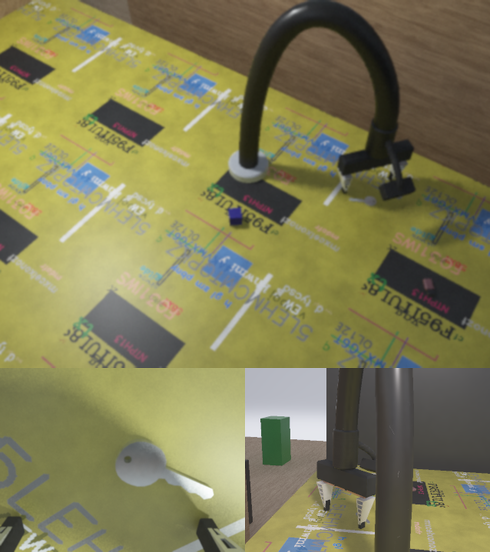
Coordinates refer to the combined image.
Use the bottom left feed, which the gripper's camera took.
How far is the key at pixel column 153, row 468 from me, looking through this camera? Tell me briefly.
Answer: I'd estimate 0.098 metres.
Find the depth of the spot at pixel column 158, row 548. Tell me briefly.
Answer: Looks like 0.130 metres.
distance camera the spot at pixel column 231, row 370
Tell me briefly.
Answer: 0.082 metres from the camera.
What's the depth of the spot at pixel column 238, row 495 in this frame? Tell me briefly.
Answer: It's roughly 0.112 metres from the lens.
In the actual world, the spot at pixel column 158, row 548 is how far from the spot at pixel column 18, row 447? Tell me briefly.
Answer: They're about 0.105 metres apart.
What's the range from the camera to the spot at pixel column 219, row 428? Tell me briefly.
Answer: That's 0.094 metres.
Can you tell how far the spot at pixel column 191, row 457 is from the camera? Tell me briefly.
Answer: 0.100 metres, roughly.
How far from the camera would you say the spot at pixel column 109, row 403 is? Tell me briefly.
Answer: 0.087 metres or so.
